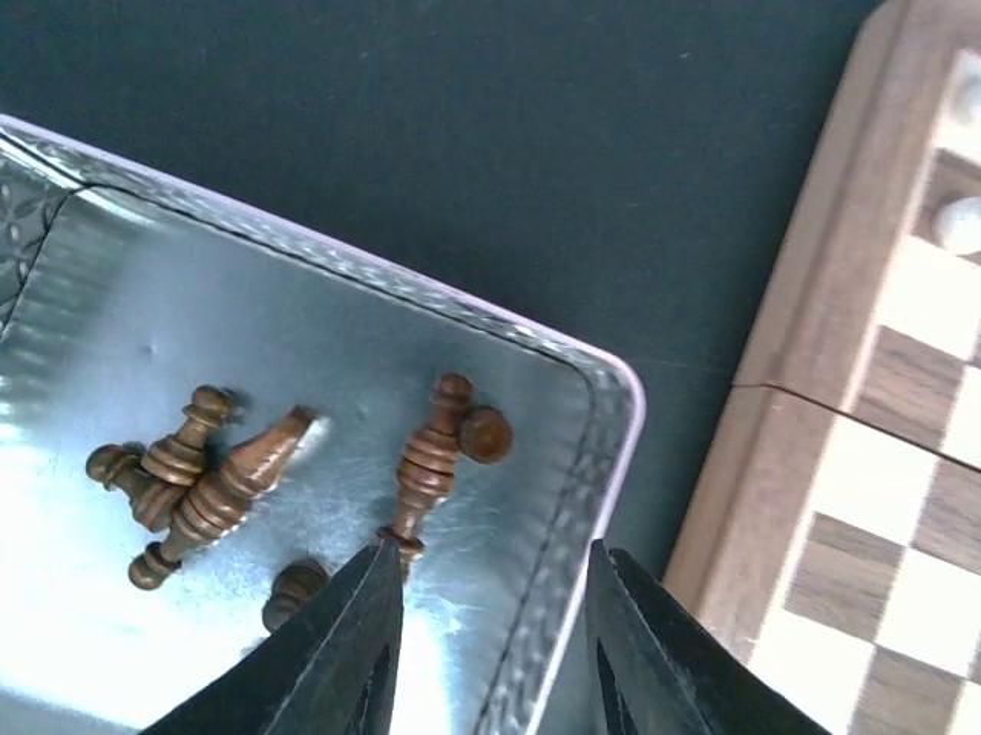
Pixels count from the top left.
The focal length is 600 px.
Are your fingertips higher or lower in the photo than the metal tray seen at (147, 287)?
lower
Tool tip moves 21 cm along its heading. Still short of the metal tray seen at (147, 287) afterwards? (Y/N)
N
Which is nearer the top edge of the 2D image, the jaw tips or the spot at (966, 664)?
the jaw tips
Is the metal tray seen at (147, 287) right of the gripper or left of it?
left
